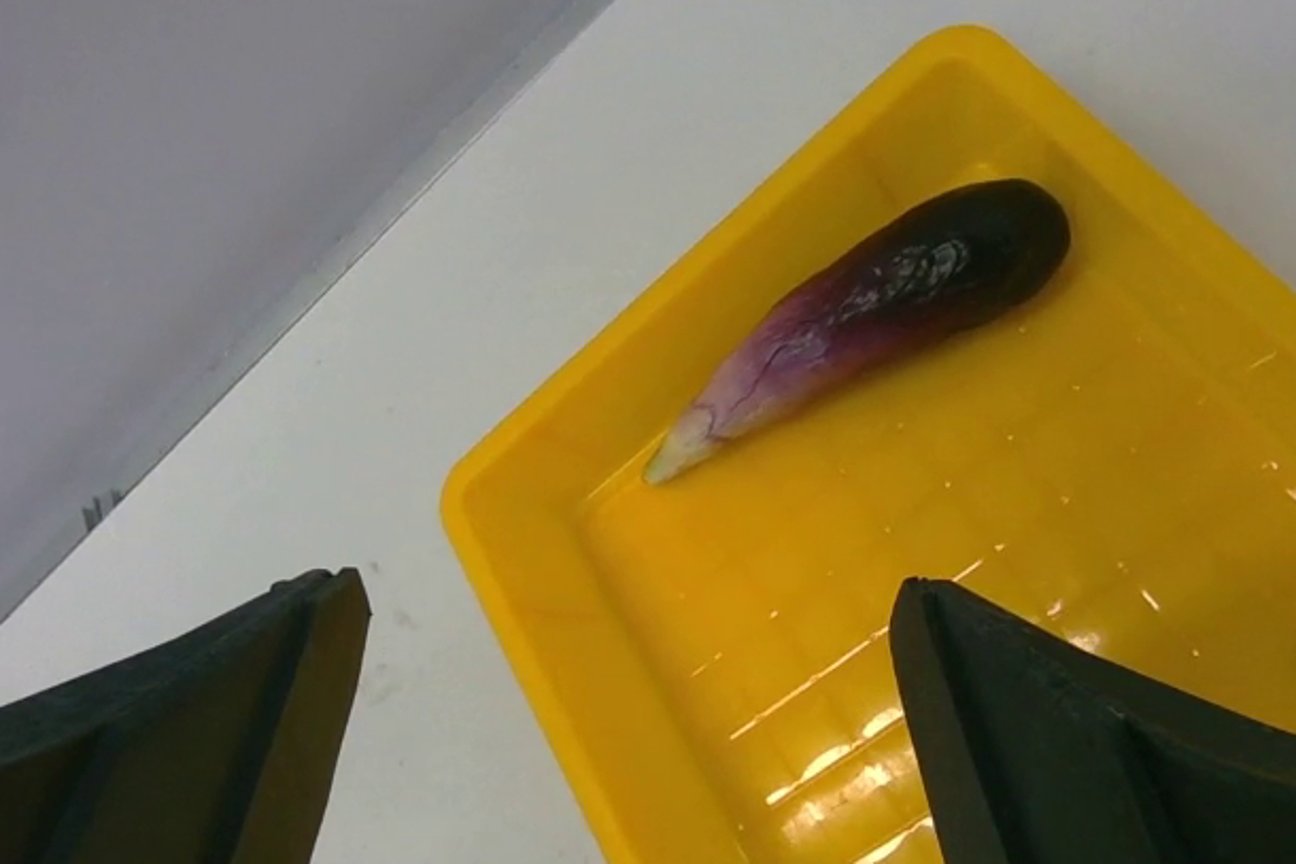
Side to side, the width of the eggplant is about thirty-eight millimetres.
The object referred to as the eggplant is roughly one hundred thirty millimetres long.
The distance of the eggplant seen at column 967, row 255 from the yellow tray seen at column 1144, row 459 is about eighty-five millimetres.
